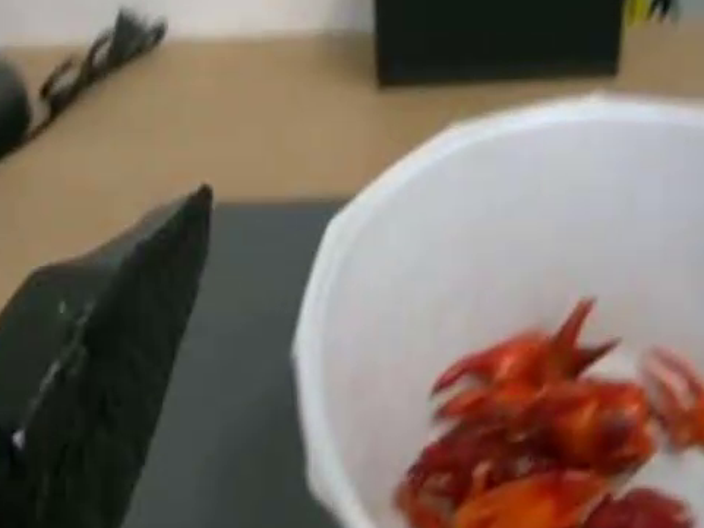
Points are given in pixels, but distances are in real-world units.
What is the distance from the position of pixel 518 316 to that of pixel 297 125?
292 mm

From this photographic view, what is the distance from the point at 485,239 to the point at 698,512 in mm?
119

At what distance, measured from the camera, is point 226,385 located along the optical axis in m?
0.354

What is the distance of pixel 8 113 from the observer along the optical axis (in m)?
0.564

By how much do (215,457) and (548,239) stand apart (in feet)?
0.541

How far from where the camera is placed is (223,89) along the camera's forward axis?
62.9cm

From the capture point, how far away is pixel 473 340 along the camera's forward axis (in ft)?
1.026

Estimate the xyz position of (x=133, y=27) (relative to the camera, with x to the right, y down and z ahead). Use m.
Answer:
(-0.204, -0.169, 0.691)

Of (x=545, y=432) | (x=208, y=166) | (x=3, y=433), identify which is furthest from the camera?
(x=208, y=166)

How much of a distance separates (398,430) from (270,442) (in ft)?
0.239

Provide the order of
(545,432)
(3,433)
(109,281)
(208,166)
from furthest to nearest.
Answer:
(208,166) → (545,432) → (109,281) → (3,433)

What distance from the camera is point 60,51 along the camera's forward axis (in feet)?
2.369

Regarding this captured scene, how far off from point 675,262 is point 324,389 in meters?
0.176

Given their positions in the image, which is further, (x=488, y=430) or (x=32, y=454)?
(x=488, y=430)

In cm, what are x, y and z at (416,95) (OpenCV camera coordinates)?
(5.5, -10.6, 59.2)

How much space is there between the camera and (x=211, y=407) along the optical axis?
343mm

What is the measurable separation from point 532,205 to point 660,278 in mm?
61

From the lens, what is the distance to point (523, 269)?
1.039 feet

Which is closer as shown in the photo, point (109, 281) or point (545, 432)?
point (109, 281)

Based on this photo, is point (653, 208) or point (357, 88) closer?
point (653, 208)

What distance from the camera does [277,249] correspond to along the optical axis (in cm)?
43.6

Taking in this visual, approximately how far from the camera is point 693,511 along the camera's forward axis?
10.04 inches

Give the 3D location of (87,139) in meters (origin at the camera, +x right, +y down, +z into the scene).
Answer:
(-0.204, -0.073, 0.573)
